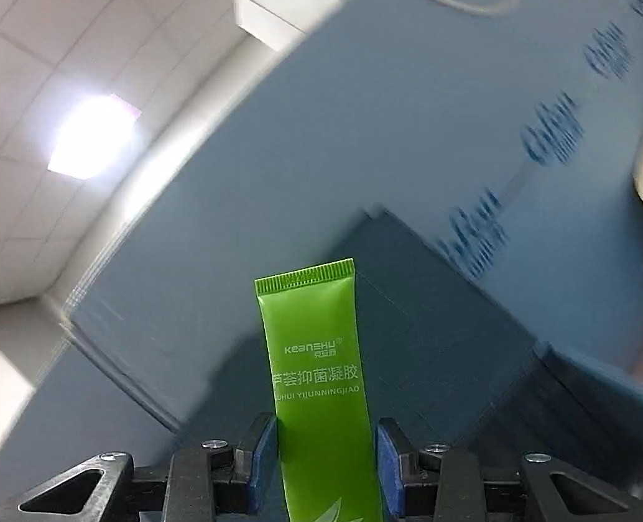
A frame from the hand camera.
distance camera to the surface at x=51, y=171 = 109.4in
closest to lens, the surface at x=323, y=315 or the surface at x=376, y=166 = the surface at x=323, y=315
real distance the surface at x=318, y=186 to the surface at x=323, y=315 = 4.0in
deeper of the surface at x=626, y=366 and the surface at x=469, y=485 = the surface at x=626, y=366
foreground pick, the surface at x=318, y=186 vs the surface at x=57, y=284 = the surface at x=318, y=186
Euclidean distance the surface at x=57, y=284 to the surface at x=376, y=166 = 168.5in
